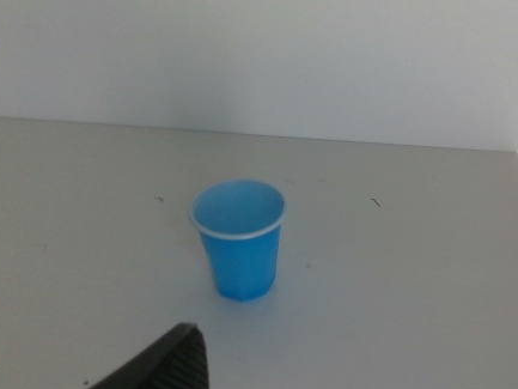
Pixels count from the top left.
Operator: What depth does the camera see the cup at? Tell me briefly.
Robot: Relative to the camera, the cup sits at a depth of 42.9 centimeters.
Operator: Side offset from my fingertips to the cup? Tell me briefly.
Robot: To be in line with the cup, the fingertips should slide 9.1 centimeters left.
